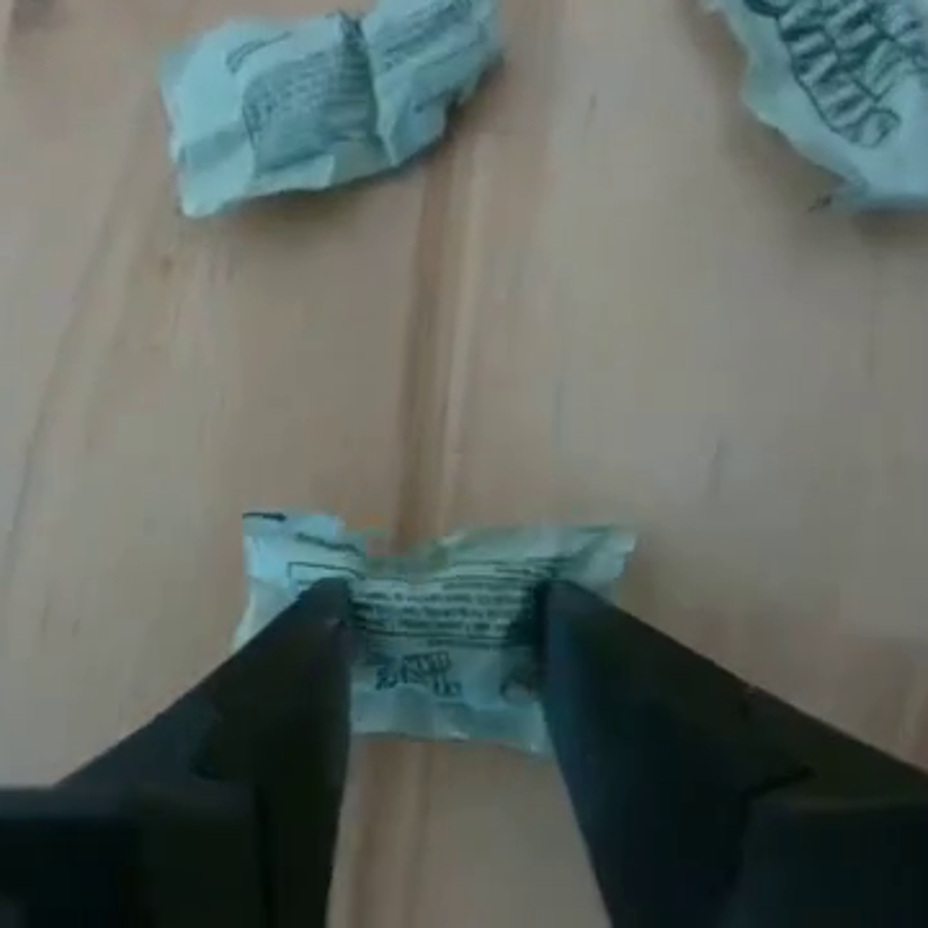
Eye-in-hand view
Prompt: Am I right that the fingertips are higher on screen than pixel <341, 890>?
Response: yes

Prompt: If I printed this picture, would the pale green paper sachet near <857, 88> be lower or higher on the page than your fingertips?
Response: higher

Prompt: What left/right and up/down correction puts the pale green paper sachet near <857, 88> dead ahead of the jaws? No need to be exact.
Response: 5 cm right / 7 cm up

